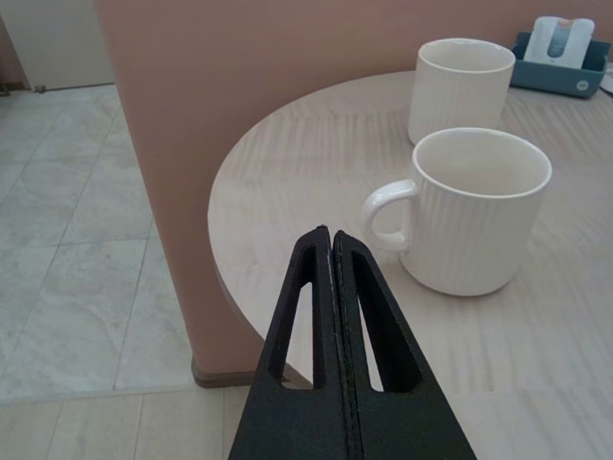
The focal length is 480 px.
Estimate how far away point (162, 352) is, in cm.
114.7
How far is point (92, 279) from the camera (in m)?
1.303
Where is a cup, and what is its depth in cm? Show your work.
Position in the image: (458, 87)
Opposite edges: (412, 86), (503, 101)
Size in the image = √((503 - 412)² + (101 - 86)²) = 92 px
Real size ≈ 8.8 cm
Depth = focal length × real size / size in the image = 480 × 8.8 / 92 = 45.9 cm
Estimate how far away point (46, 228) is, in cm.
144.7
